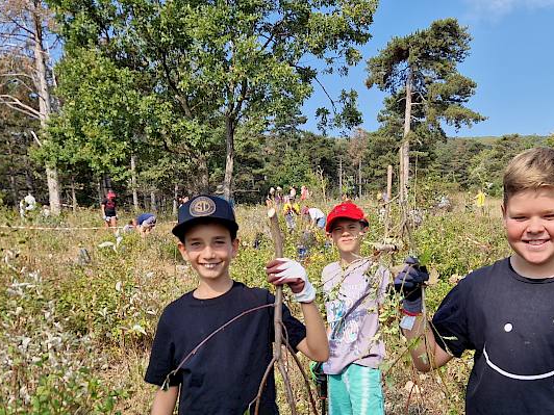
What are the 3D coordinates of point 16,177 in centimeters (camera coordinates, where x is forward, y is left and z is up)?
(4199, 2433, 288)

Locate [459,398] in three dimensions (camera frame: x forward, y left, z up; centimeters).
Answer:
(292, -144, -152)

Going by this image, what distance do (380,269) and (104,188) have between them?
35517 millimetres

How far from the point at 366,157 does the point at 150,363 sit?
48309 mm

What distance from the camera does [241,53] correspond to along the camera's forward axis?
10.9m

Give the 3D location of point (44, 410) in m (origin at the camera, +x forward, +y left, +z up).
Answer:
(2.00, 1.04, -0.93)

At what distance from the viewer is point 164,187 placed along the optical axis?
122 feet

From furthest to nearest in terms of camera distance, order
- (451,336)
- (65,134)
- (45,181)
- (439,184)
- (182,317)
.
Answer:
(45,181) > (65,134) > (439,184) > (182,317) > (451,336)

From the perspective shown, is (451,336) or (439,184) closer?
(451,336)

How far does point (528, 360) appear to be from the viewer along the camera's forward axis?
1148mm

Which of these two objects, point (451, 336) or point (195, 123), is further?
point (195, 123)

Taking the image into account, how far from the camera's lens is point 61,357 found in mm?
2843

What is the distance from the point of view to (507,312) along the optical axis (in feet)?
3.99

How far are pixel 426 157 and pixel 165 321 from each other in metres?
27.0

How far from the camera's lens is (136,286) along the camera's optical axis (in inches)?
179

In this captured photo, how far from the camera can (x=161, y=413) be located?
67.7 inches

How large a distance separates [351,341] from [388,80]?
25.2m

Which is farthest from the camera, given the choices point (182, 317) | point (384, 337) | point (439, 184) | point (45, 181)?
point (45, 181)

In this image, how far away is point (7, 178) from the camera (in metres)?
41.1

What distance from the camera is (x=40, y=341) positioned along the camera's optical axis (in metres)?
3.03

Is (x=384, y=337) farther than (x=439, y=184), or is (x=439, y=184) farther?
(x=439, y=184)

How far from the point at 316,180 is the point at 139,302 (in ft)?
10.8

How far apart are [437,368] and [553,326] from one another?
17.1 inches
